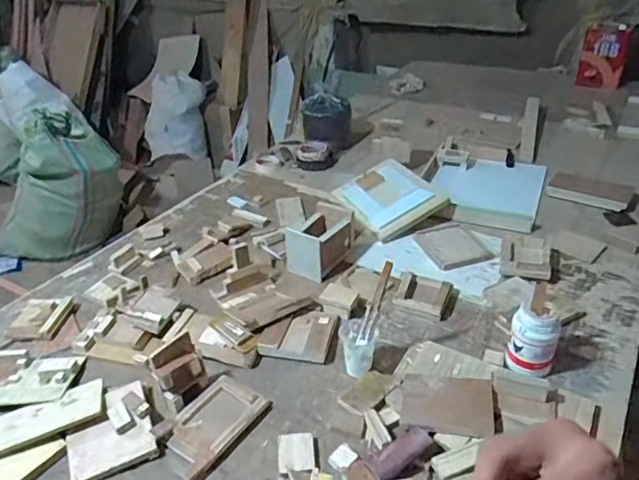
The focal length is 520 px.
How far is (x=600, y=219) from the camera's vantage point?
1348 millimetres

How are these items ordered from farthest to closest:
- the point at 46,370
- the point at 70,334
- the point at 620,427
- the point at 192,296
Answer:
1. the point at 192,296
2. the point at 70,334
3. the point at 46,370
4. the point at 620,427

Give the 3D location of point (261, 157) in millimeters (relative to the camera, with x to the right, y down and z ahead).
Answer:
(-201, -290, 1804)

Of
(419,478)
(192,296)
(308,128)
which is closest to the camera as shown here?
(419,478)

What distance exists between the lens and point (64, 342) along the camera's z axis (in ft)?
3.524

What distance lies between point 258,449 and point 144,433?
0.189 m

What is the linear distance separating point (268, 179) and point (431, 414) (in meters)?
1.033

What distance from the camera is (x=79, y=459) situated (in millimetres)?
819

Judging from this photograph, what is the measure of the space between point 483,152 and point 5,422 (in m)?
1.480

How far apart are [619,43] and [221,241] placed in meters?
1.721

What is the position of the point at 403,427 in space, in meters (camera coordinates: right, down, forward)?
(0.138, 0.308, 0.849)

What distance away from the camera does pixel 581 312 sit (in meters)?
1.052

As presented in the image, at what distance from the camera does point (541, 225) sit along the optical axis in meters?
1.314

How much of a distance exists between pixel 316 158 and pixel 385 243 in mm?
531

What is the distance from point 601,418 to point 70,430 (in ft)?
2.917

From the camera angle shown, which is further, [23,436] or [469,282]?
[469,282]

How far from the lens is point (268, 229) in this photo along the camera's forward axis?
1383 millimetres

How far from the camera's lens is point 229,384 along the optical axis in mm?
932

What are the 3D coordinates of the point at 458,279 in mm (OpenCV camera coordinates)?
(319, 91, 1180)

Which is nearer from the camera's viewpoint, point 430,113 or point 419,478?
point 419,478

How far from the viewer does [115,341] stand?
41.10 inches

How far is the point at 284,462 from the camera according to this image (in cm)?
79.6
